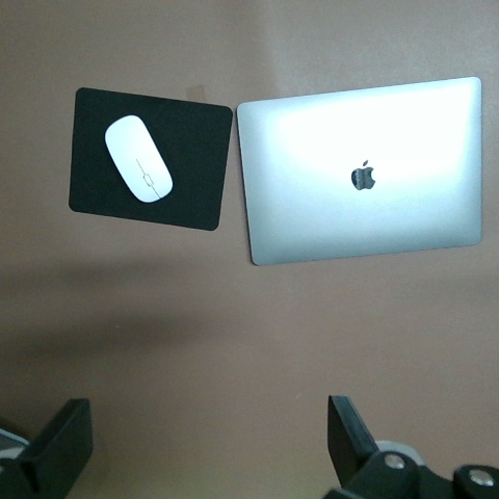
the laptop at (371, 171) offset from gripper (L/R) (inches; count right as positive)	7
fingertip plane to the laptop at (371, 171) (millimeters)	367
